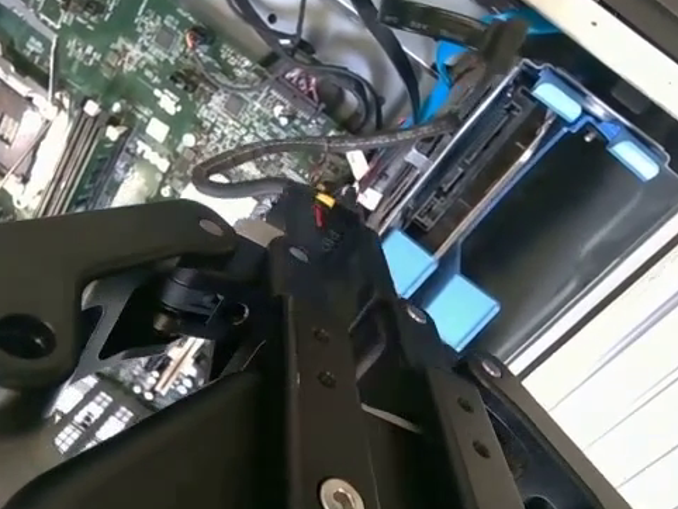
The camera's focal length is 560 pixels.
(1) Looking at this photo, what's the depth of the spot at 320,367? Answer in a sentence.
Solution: The distance from the camera to the spot at 320,367 is 3.4 inches.
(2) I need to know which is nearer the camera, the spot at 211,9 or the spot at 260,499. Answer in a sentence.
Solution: In the depth comparison of the spot at 211,9 and the spot at 260,499, the closer one is the spot at 260,499.
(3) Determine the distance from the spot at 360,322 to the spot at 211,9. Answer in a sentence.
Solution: The segment joining the spot at 360,322 and the spot at 211,9 has a length of 11.2 inches.
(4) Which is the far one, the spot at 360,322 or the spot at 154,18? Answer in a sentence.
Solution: Comparing the spot at 360,322 with the spot at 154,18, the object at greater depth is the spot at 154,18.
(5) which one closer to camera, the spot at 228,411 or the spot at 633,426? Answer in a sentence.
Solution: In the depth comparison of the spot at 228,411 and the spot at 633,426, the closer one is the spot at 228,411.
